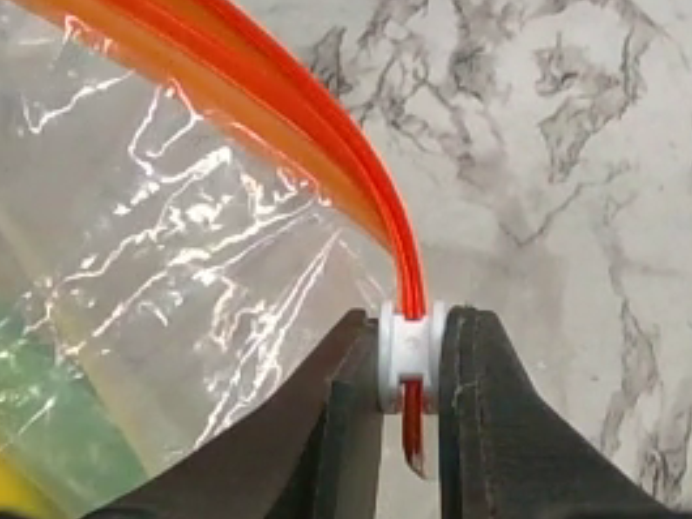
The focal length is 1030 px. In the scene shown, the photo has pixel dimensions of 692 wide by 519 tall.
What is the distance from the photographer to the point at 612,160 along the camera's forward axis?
0.37m

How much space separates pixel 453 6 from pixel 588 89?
0.06 metres

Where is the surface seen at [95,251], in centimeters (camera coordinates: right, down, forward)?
(-4.2, -0.2, 18.0)

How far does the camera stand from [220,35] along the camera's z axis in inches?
6.45

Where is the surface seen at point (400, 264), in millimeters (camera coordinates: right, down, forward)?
(8, 1, 144)

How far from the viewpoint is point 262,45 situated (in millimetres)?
160

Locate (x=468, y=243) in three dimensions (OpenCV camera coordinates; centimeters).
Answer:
(4.1, -0.5, 34.1)

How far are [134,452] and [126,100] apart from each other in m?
0.06

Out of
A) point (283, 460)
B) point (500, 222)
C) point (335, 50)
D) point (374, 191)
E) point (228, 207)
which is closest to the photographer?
point (283, 460)

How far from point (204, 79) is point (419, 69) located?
22.1 cm

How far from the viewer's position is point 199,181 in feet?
0.57

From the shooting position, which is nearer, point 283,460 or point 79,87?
point 283,460

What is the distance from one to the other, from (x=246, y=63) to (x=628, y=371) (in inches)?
7.96

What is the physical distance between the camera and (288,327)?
169 millimetres

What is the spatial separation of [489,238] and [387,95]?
0.224ft

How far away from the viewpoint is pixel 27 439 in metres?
0.19

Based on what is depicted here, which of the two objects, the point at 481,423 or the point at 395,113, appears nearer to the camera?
the point at 481,423

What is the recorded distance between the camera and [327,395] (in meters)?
0.11

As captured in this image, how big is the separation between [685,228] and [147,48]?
0.798 feet

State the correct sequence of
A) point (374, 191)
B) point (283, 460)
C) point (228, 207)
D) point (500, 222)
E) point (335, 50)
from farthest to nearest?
point (335, 50) → point (500, 222) → point (228, 207) → point (374, 191) → point (283, 460)

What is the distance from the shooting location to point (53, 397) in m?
0.19

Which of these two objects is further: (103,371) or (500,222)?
(500,222)

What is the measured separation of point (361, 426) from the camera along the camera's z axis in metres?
0.11
